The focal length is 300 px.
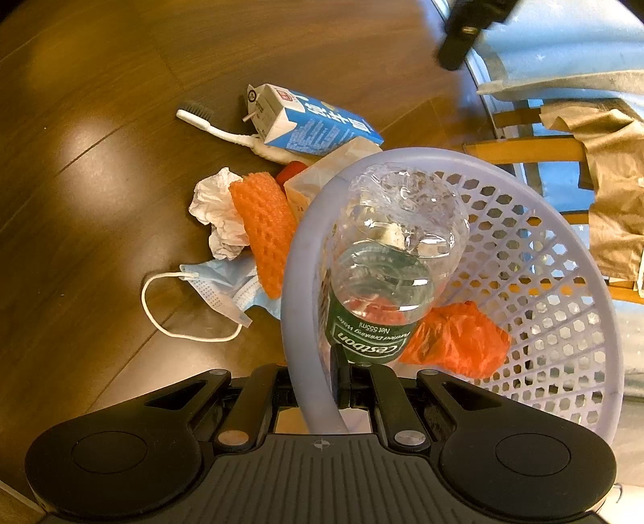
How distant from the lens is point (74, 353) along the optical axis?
15.5 centimetres

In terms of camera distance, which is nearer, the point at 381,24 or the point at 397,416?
the point at 397,416

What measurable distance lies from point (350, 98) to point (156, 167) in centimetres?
24.7

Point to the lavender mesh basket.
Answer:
(543, 282)

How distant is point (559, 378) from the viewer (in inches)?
6.46

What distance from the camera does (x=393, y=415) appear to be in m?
0.06

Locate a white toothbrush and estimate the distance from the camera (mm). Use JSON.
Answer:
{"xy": [196, 120], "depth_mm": 203}

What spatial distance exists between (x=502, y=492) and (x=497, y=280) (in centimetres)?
21.8

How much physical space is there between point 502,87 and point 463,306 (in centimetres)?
51.0

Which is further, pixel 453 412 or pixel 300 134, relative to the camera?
pixel 300 134

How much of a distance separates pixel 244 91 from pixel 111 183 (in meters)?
0.15

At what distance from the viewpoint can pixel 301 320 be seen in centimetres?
9.3

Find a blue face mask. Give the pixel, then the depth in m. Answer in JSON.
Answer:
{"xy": [226, 290], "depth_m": 0.214}

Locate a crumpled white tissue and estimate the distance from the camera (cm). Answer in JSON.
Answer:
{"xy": [219, 216], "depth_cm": 20.8}

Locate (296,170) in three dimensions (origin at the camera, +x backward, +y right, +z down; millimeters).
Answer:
(-250, -23, -95)

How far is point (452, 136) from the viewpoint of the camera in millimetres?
511

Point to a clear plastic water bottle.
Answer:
(387, 258)

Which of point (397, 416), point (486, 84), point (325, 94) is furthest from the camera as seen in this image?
point (486, 84)

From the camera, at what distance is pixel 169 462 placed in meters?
0.04

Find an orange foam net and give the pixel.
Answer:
(266, 234)

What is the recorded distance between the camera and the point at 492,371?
0.751ft

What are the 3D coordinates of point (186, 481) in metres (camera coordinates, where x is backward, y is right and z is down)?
(-0.039, -0.023, 0.035)

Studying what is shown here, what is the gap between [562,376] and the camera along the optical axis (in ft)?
0.53
